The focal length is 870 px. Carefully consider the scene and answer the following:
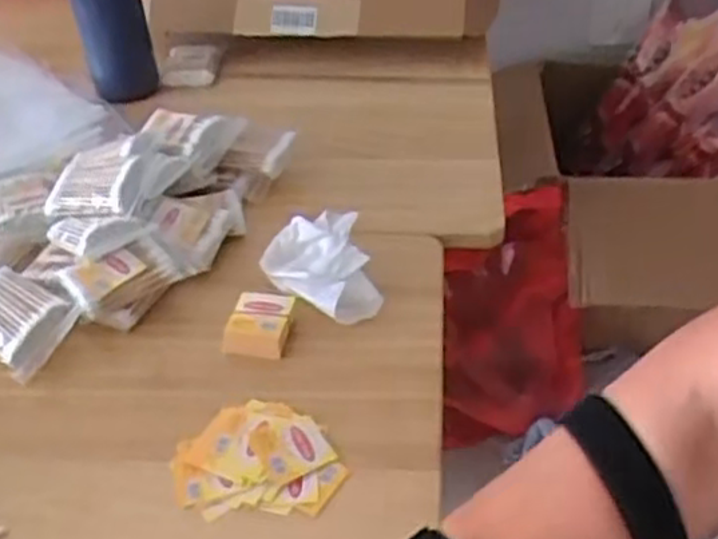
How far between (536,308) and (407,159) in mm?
468

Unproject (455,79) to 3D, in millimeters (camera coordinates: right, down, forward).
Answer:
(99, -196, 898)

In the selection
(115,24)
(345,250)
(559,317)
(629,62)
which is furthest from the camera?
(629,62)

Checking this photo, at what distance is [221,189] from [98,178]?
0.359 feet

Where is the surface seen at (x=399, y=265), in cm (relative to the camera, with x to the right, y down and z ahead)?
(3.1, -0.3, 67.3)

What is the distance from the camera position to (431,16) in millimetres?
934

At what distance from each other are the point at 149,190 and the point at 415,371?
25.5 cm

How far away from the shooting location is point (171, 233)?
65.9 centimetres

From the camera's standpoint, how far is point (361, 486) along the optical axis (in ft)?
1.677

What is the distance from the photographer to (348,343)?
1.984ft

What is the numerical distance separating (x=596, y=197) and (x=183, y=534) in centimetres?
73.6

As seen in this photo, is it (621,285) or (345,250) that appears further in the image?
(621,285)

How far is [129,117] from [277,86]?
0.154m

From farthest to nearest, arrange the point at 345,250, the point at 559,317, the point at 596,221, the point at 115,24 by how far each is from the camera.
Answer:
the point at 559,317, the point at 596,221, the point at 115,24, the point at 345,250

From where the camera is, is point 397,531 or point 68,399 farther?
point 68,399

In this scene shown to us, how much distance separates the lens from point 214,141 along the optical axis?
723mm

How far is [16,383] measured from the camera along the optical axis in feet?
1.917

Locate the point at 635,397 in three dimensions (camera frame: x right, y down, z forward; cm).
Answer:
(10.6, 4.9, 33.6)

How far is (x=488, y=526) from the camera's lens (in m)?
0.330

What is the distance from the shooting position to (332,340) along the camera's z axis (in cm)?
60.6

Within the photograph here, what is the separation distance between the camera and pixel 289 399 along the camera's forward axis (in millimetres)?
564

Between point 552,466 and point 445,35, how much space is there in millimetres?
693

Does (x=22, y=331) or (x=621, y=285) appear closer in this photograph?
(x=22, y=331)
